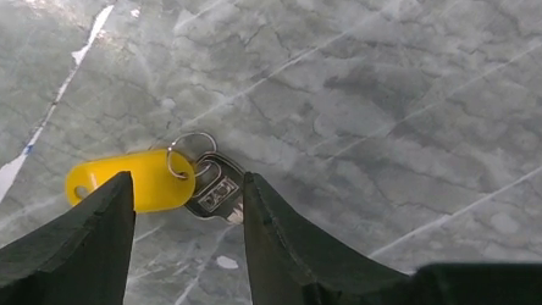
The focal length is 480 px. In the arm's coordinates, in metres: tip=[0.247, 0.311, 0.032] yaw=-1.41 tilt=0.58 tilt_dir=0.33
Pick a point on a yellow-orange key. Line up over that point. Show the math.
Yellow-orange key: pixel (160, 190)
Going straight down, the gripper lands at: (193, 165)
Offset right in the image: about -0.010 m
Offset up in the image: about -0.007 m
Image right, in the arm's axes = (cos(yaw), sin(yaw)) = (cos(-1.41), sin(-1.41)) = (0.160, -0.987)
Image up, in the arm's axes = (-sin(yaw), cos(yaw)) = (0.987, 0.160)
Move = offset right * image right + offset up * image up = -0.010 * (0.160, -0.987) + (-0.007) * (0.987, 0.160) = (-0.009, 0.009) m
Goal = tip + move = (0.247, 0.311) + (-0.009, 0.009) = (0.238, 0.320) m
Length of the move = sqrt((-0.009)^2 + 0.009^2) = 0.013 m
Lined up before the move (within 0.02 m)? 0.013 < 0.02, so yes
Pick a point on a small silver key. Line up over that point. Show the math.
Small silver key: pixel (216, 197)
Going straight down, the gripper lands at: (193, 165)
Offset right in the image: about 0.007 m
Offset up in the image: about -0.013 m
Image right, in the arm's axes = (cos(yaw), sin(yaw)) = (cos(-1.41), sin(-1.41)) = (0.160, -0.987)
Image up, in the arm's axes = (-sin(yaw), cos(yaw)) = (0.987, 0.160)
Move = offset right * image right + offset up * image up = 0.007 * (0.160, -0.987) + (-0.013) * (0.987, 0.160) = (-0.012, -0.009) m
Goal = tip + move = (0.247, 0.311) + (-0.012, -0.009) = (0.235, 0.302) m
Length of the move = sqrt((-0.012)^2 + (-0.009)^2) = 0.015 m
Lined up before the move (within 0.02 m)? 0.015 < 0.02, so yes
